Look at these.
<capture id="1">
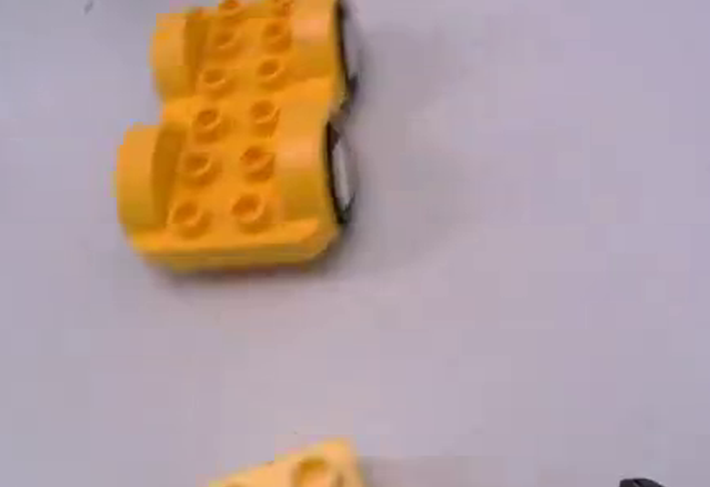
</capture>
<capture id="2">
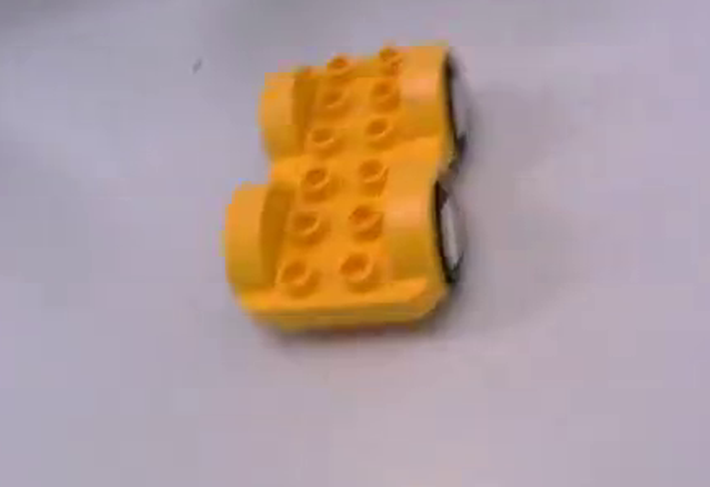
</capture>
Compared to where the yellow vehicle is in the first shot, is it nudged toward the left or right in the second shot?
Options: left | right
right
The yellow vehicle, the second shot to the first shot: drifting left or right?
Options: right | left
left
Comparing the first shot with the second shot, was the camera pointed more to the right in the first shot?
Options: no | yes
yes
